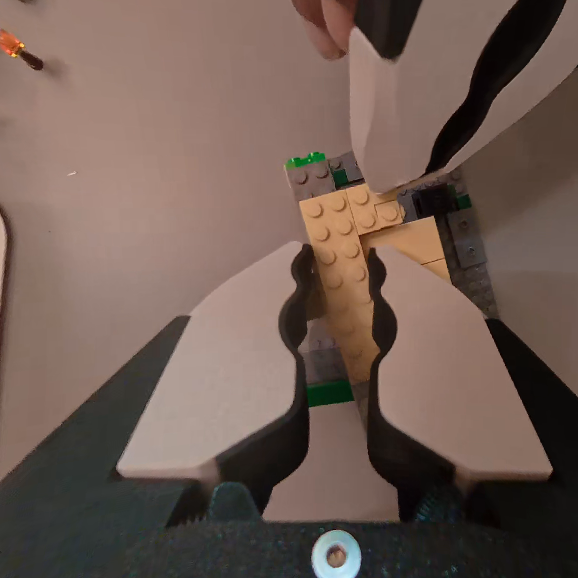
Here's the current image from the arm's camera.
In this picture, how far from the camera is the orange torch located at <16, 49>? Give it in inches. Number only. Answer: 8.4
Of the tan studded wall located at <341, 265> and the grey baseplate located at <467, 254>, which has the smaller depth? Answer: tan studded wall
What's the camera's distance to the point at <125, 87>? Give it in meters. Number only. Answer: 0.231
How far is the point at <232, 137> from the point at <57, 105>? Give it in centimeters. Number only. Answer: 9.2
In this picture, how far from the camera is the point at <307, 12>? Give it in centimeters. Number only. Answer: 10.3
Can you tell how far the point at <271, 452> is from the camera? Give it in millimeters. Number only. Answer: 71
